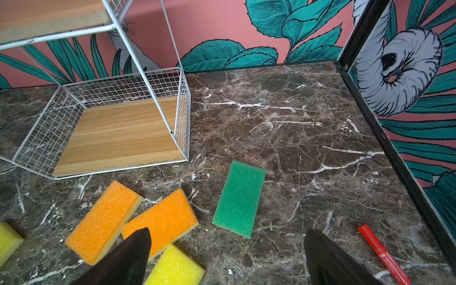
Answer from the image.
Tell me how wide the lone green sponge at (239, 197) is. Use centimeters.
It measures about 6.7 cm.
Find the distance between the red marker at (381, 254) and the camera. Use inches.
The camera is 9.2 in from the red marker at (381, 254).
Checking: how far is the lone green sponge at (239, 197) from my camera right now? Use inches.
It's 11.3 in away.
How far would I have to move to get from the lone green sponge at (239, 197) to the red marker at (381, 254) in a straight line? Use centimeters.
Around 22.1 cm, point to point.
